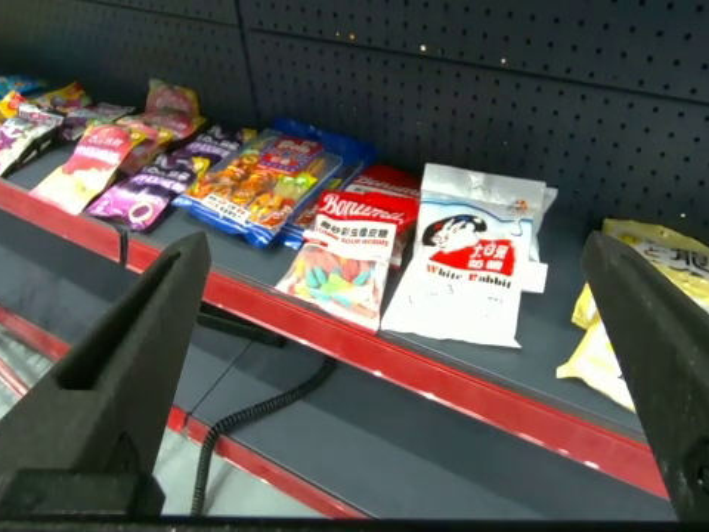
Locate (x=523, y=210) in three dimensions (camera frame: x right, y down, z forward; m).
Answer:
(0.200, -0.064, 0.568)

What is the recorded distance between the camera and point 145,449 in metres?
0.087

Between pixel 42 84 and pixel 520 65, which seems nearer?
pixel 520 65

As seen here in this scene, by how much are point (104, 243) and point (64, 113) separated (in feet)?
1.304

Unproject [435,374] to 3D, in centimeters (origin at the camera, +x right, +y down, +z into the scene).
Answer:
(8.3, 11.2, 49.3)

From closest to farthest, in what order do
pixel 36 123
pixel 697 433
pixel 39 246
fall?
pixel 697 433 → pixel 36 123 → pixel 39 246

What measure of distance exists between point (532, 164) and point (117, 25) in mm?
730

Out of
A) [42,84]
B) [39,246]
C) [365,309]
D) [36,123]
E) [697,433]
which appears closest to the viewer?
[697,433]

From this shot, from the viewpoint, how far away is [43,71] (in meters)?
1.028

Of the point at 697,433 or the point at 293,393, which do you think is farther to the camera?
the point at 293,393

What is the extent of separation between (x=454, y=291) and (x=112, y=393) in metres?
0.462

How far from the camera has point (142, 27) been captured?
80.9cm

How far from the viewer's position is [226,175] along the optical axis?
672mm

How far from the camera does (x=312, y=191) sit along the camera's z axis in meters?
0.649

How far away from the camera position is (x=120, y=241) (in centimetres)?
64.7

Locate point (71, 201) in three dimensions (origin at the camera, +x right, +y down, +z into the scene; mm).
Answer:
(-402, -91, 690)

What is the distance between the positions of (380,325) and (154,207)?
35.7cm

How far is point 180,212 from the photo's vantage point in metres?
0.665

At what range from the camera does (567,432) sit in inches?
17.72

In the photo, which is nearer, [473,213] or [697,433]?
[697,433]

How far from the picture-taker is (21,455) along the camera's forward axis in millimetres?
66

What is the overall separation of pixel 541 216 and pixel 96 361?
0.571 meters

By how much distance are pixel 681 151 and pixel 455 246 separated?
27.6 centimetres
